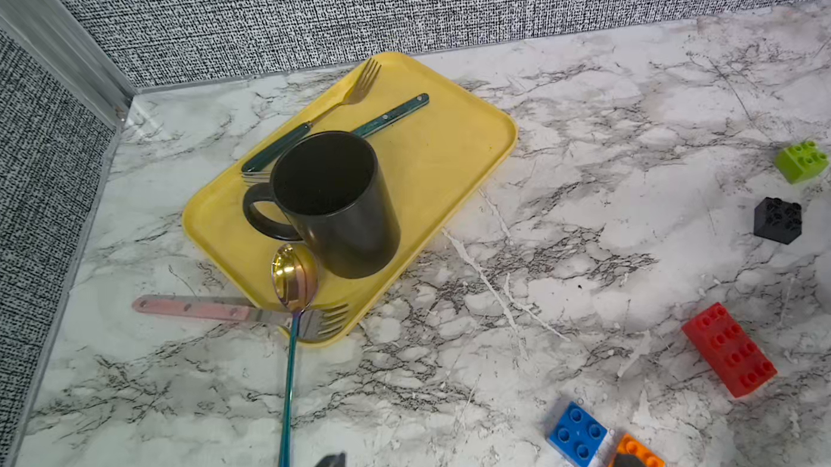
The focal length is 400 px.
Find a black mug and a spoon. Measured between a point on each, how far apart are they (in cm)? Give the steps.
Black mug: at (325, 186), depth: about 34.9 cm
Spoon: at (294, 263), depth: about 32.8 cm
Difference across the image: about 6.5 cm
Depth difference = 34.9 - 32.8 = 2.1 cm
Total distance = sqrt(difference across the image^2 + depth difference^2) = sqrt(6.5^2 + 2.1^2) = 6.8 cm
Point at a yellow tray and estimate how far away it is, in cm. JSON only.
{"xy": [441, 149], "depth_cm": 42.5}
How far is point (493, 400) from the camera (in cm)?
31.5
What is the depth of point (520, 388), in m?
0.318
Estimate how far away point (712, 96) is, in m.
0.459
